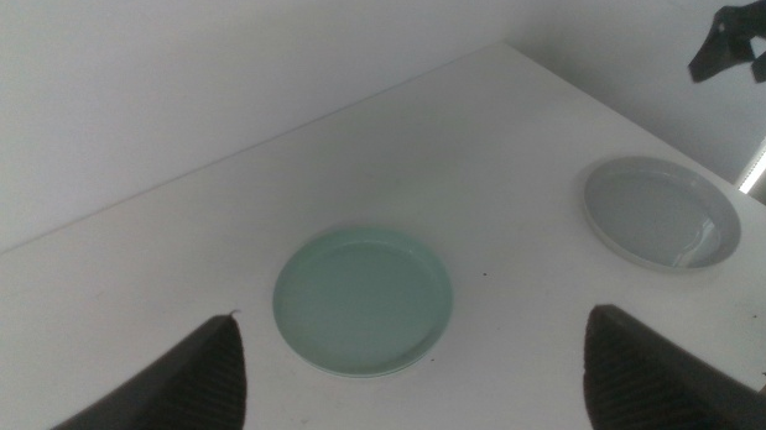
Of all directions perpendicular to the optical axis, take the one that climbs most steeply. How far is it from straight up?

48 deg

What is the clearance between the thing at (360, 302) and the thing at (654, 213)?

0.199m

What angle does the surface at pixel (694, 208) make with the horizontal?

1 deg

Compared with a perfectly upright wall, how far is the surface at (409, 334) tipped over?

89 deg

